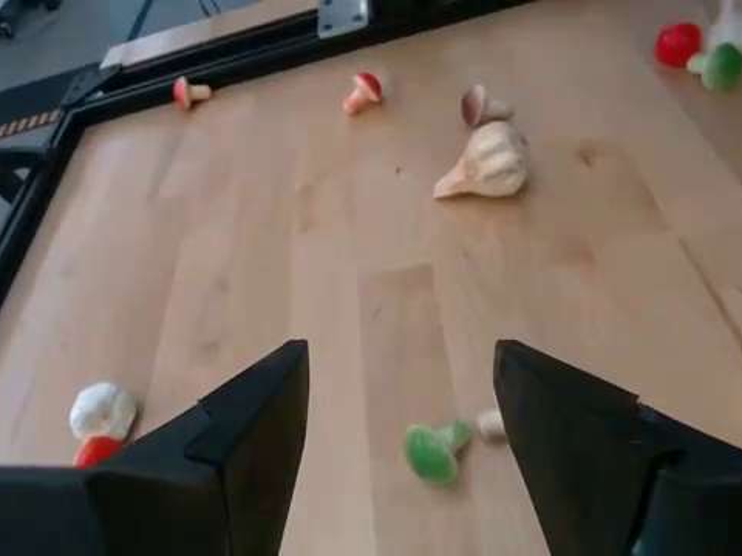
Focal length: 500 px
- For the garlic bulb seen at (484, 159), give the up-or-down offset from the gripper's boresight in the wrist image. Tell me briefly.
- About 0.02 metres up.
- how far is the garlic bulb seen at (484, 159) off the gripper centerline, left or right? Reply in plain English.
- 0.07 metres right to line up with the garlic bulb seen at (484, 159).
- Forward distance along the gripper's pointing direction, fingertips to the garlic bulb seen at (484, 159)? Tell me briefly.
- 0.22 metres more.
